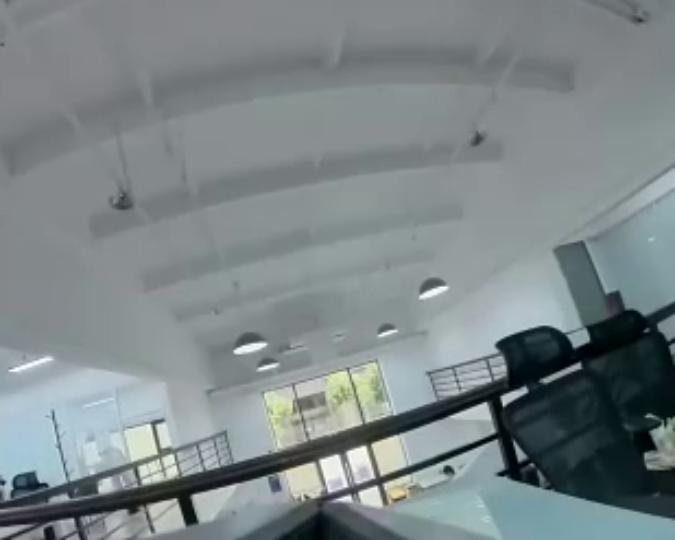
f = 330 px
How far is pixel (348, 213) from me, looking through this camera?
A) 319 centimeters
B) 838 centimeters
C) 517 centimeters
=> C) 517 centimeters
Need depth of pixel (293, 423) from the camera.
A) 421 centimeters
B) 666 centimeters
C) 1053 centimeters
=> B) 666 centimeters
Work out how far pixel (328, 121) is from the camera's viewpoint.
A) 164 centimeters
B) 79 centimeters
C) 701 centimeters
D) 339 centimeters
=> D) 339 centimeters
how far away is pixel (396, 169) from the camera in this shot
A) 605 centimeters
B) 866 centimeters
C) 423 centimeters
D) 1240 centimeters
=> C) 423 centimeters
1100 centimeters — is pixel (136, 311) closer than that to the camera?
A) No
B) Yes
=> B) Yes
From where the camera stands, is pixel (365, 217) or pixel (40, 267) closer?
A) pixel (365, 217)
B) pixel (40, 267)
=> B) pixel (40, 267)
